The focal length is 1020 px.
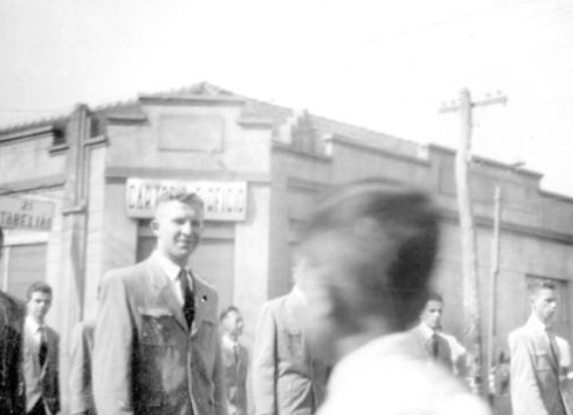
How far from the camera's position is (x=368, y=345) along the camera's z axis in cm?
157

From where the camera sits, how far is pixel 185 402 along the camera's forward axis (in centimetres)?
385

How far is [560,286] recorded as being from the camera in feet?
78.8

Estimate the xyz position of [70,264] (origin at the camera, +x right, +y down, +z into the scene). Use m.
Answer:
(-3.63, 0.97, 17.13)

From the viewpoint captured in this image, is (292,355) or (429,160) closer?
(292,355)

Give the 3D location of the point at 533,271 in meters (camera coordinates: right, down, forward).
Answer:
(5.69, 1.49, 23.34)

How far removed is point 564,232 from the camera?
79.6 feet

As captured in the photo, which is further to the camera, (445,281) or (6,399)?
(445,281)

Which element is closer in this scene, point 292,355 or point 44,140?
point 292,355

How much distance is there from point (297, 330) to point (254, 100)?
1552 cm

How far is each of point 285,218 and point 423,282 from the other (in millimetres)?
15462

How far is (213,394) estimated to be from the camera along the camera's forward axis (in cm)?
408

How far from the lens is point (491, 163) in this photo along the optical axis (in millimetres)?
23329

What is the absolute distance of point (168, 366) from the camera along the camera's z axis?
12.7 feet

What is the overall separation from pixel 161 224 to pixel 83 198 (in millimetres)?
13374

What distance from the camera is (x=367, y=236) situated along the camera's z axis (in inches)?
63.0

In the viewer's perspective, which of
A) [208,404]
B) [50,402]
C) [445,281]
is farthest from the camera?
[445,281]

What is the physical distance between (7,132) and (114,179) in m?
4.09

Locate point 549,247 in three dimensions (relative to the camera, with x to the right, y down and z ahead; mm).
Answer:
(6197, 949, 23850)

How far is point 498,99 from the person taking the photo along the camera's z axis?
62.9 feet

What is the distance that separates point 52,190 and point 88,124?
1.32 meters

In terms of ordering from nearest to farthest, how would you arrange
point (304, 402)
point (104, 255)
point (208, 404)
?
point (208, 404) < point (304, 402) < point (104, 255)

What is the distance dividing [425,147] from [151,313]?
17.4 metres
